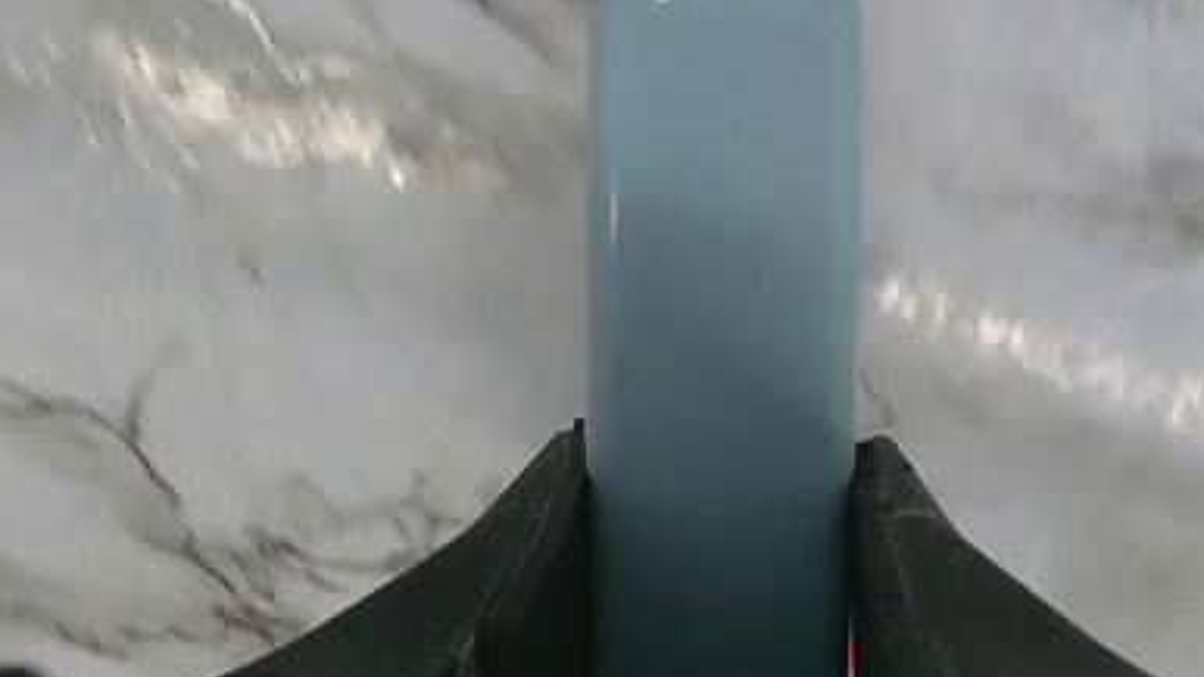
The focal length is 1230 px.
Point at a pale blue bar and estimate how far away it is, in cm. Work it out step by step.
Location: (725, 170)
Edge pixels: (588, 414), (853, 418)
Span in pixels = sqrt((853 - 588)**2 + (418 - 414)**2) = 265 px
True span ~ 2.7 cm
Distance from the camera = focal length * true span / span in pixels = 1230 * 2.7 / 265 = 12.5 cm
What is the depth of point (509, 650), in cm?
8.2
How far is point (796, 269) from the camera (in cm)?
12.0
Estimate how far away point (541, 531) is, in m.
0.11
